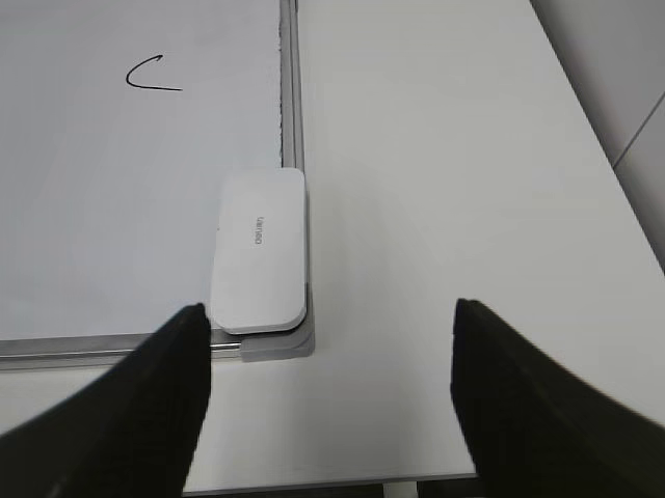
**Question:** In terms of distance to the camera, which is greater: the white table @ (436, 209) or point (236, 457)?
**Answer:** the white table @ (436, 209)

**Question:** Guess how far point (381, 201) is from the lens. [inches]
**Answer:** Depth: 16in.

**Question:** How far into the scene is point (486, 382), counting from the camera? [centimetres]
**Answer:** Maybe 10cm.

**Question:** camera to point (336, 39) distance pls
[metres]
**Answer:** Depth: 0.53m.

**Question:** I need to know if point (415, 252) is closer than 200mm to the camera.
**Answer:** No.

